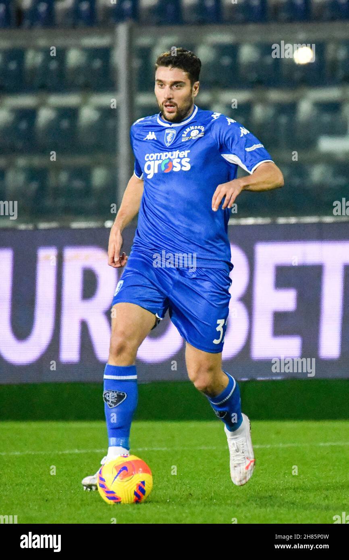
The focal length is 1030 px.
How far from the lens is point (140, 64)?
452 inches

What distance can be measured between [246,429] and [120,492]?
3.08 feet

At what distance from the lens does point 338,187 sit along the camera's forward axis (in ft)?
35.2

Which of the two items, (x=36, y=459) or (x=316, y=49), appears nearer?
(x=36, y=459)

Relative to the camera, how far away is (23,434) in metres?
8.02

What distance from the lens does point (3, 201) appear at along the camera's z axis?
10.6 m

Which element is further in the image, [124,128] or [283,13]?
[283,13]

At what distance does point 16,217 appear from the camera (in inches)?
416

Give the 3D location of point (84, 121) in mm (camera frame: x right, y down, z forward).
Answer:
(-994, -1755, 11352)

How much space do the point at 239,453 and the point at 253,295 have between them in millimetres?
3593

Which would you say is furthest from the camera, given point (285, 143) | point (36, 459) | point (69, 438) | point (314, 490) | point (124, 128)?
point (285, 143)

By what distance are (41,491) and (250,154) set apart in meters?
1.95

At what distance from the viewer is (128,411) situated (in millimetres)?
4660

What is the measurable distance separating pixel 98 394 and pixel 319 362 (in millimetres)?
1918

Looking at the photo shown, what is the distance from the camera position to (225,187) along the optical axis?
175 inches

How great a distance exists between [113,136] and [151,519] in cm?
768

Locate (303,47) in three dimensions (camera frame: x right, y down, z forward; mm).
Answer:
(1371, -2470, 10914)

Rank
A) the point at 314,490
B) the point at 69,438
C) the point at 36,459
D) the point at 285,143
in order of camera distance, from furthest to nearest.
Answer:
the point at 285,143
the point at 69,438
the point at 36,459
the point at 314,490

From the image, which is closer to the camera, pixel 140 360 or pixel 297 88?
pixel 140 360

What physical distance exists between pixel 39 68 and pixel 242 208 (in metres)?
2.85

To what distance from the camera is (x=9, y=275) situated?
883 centimetres

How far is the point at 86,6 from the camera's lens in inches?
468

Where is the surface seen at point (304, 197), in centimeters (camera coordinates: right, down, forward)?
(135, -85, 1063)
